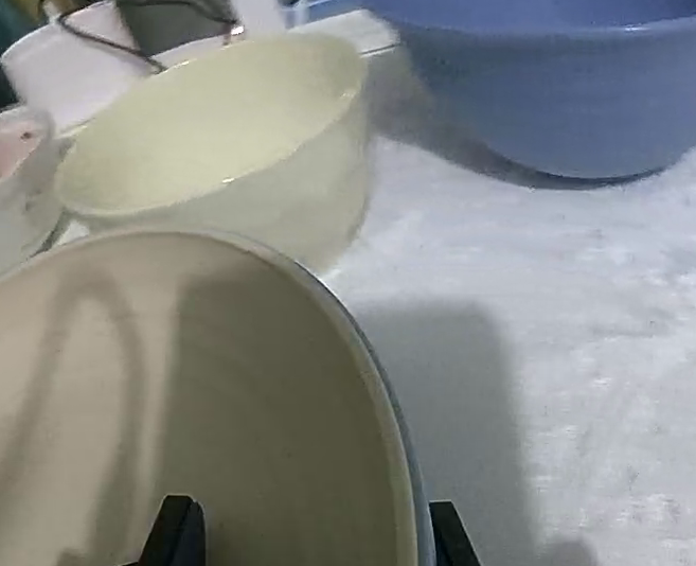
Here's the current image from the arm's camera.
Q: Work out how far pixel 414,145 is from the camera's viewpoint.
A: 29.1cm
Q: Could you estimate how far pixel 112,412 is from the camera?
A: 16.0cm
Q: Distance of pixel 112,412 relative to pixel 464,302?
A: 11.7cm
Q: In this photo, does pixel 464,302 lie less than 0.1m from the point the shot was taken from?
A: No
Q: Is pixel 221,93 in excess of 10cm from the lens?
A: Yes
